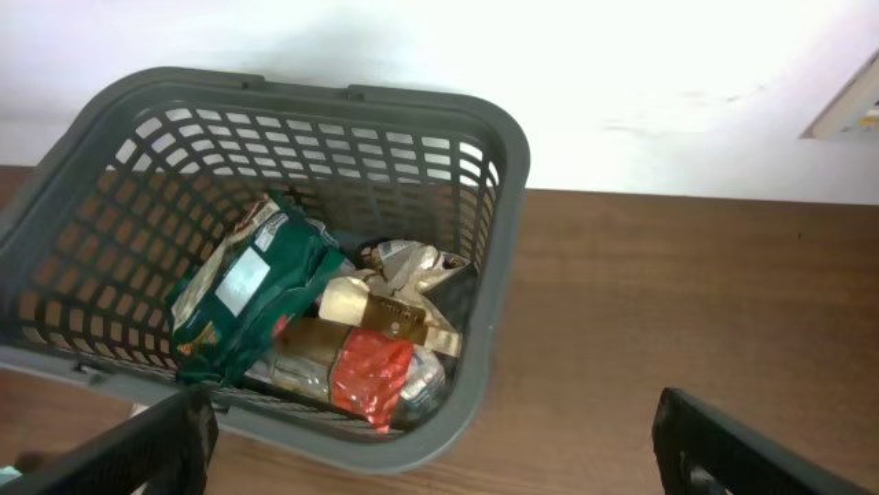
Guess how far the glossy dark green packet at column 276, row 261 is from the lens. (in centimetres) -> 44.4 cm
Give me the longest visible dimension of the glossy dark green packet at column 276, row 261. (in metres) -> 0.203 m
